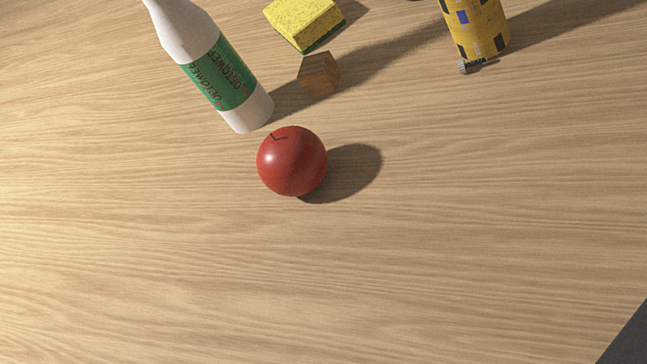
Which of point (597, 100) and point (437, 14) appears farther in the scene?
point (437, 14)

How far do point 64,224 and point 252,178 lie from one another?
0.295 meters

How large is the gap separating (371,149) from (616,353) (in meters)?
0.296

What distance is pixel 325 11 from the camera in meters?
0.732

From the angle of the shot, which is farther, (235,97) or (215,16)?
(215,16)

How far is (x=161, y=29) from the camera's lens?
61.1 centimetres

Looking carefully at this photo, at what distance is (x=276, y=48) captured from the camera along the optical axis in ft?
2.617

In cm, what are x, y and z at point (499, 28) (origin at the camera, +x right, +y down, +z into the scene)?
(16.8, -14.6, 56.7)

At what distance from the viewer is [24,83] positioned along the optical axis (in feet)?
3.854

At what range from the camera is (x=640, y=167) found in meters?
0.442

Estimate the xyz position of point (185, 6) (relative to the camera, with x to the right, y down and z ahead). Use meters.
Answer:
(-0.141, -0.180, 0.608)

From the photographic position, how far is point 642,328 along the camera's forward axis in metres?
0.362

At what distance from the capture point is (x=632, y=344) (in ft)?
1.179

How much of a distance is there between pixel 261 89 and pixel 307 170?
0.593 feet

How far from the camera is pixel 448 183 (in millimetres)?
518

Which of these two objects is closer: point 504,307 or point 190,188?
point 504,307

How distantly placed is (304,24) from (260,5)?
19.6 cm
